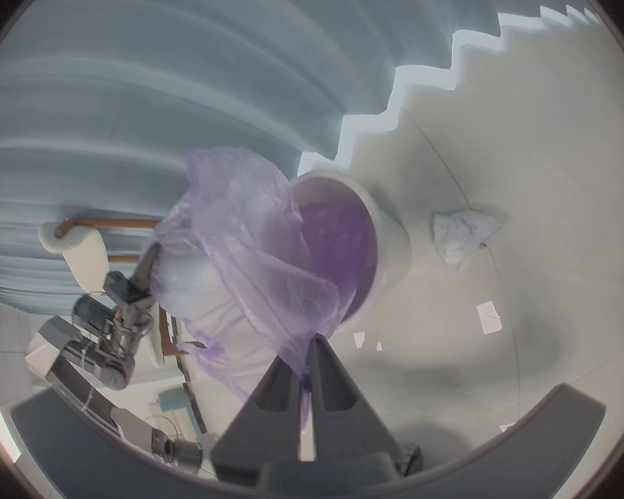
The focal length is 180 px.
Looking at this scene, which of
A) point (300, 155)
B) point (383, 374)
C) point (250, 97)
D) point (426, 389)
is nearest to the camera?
point (250, 97)

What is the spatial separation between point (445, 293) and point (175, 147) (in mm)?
660

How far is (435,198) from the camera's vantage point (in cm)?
33.1

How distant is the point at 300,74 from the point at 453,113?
33.8 centimetres

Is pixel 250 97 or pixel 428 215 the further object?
pixel 428 215

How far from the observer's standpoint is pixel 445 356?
0.992 ft

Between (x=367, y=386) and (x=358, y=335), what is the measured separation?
0.493ft

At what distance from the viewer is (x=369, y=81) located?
0.917ft

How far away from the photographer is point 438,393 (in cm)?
29.7

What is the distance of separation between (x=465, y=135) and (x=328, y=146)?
320 millimetres

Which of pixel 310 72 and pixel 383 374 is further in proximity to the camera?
pixel 383 374

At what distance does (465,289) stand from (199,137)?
2.165 ft

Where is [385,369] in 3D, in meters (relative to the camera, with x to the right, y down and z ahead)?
(0.180, 0.296, 0.391)

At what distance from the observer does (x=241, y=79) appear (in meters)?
0.242

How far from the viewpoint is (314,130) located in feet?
1.262

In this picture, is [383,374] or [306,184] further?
[383,374]

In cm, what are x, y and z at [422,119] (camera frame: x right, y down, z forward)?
(25.3, -29.2, 32.6)

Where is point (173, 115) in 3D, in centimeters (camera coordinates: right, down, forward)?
(-30.6, -29.5, 29.0)

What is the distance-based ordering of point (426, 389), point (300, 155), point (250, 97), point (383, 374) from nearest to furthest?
point (250, 97) < point (426, 389) < point (383, 374) < point (300, 155)

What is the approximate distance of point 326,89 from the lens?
0.342 meters

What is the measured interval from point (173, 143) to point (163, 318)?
0.474 m

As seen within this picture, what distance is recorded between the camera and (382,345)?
1.328 feet

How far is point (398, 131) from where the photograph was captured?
371mm
